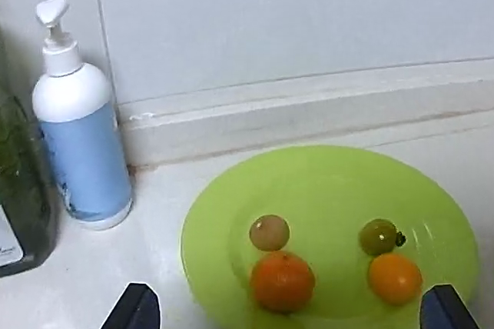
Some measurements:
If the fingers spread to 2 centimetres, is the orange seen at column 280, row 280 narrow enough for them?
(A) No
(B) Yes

(A)

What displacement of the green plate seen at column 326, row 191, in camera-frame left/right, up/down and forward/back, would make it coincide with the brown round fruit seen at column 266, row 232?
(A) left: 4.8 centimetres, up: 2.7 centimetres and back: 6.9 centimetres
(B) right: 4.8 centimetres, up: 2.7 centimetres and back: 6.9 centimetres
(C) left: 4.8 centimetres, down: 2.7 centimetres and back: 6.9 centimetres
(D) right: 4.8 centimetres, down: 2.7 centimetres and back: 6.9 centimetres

(C)

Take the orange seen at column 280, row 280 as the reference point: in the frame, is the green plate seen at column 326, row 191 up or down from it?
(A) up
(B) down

(A)

